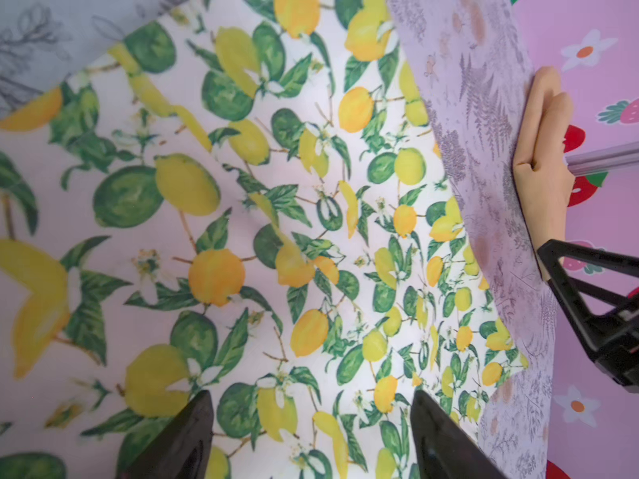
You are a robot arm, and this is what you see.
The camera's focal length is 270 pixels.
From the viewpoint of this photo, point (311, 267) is 6 in away.
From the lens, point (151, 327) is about 4 in away.
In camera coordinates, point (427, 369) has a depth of 8 in.
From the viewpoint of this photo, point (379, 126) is 7 in away.
